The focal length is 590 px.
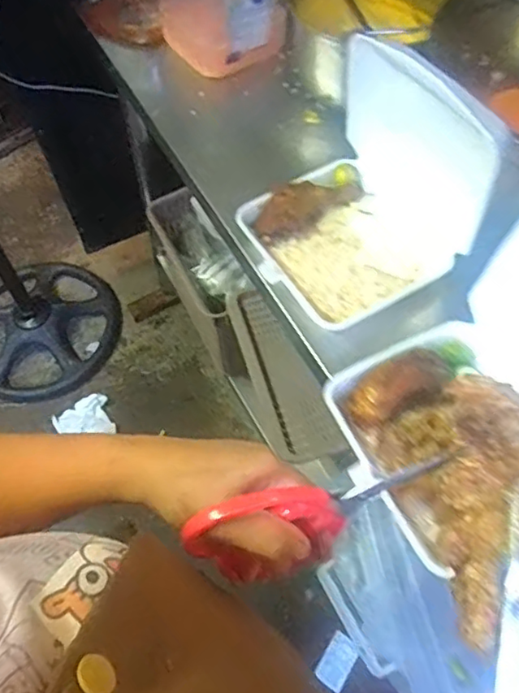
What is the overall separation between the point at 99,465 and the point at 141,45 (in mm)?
696

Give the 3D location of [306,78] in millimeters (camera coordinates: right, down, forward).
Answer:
(62, -353, 754)

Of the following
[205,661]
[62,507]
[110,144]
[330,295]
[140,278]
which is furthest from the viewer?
[140,278]

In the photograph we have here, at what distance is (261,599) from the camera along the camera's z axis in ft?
3.90

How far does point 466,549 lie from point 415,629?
1.618 ft

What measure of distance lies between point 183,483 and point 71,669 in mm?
152

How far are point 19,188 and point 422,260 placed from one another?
1.52m

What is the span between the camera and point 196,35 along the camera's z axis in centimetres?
77.0

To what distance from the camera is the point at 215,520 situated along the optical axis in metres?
0.35

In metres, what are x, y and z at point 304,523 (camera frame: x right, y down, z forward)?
(0.028, 0.114, 0.393)

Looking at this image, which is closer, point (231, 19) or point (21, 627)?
point (21, 627)

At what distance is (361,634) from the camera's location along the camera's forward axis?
84.3 centimetres

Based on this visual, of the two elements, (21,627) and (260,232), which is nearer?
(21,627)

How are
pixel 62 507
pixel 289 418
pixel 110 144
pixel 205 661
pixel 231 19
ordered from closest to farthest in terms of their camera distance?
pixel 205 661 → pixel 62 507 → pixel 231 19 → pixel 289 418 → pixel 110 144

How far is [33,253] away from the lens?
5.289 ft

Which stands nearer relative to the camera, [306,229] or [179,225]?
[306,229]

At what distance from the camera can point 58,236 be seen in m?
1.62

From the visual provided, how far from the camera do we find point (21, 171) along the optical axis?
173.9 cm

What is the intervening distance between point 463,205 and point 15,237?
4.559ft

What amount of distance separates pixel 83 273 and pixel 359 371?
3.788 feet

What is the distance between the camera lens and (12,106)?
5.316 ft

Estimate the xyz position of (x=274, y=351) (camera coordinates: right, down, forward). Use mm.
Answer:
(23, 6, 923)

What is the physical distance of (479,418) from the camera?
0.35m
